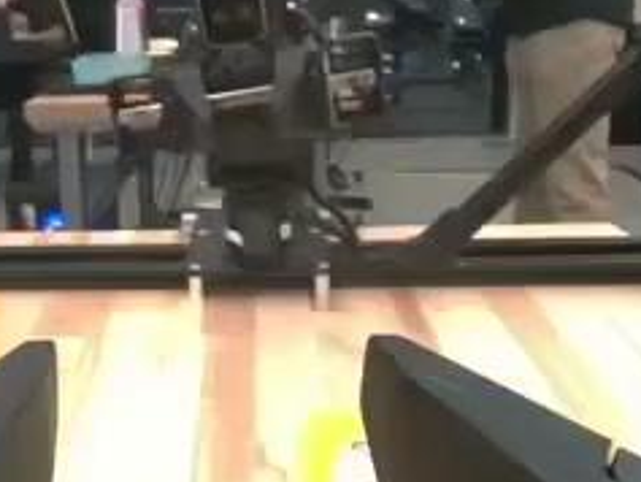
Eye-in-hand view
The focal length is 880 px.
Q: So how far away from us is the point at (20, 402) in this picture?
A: 0.080 metres.
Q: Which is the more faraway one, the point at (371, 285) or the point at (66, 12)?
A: The point at (66, 12).
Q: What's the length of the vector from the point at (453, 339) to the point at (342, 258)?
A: 0.144 metres.
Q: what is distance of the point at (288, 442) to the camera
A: 0.518 metres.
